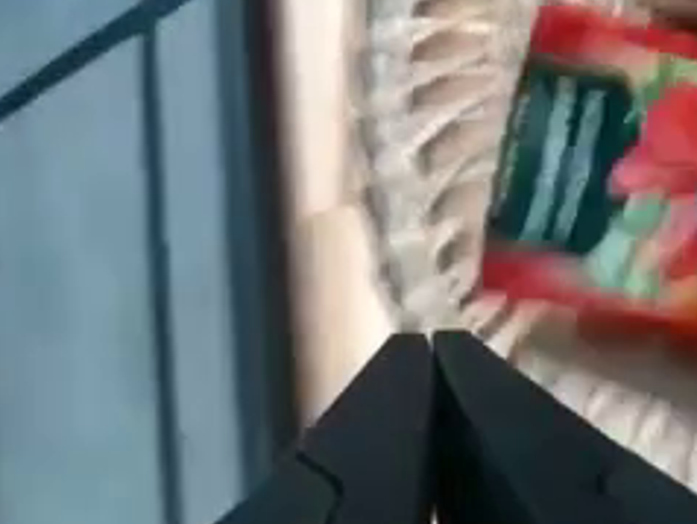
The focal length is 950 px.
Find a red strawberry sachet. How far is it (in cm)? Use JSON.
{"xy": [666, 121], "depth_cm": 19.6}
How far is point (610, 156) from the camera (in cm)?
19.5
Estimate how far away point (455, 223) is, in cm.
30.2
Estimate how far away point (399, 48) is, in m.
0.33
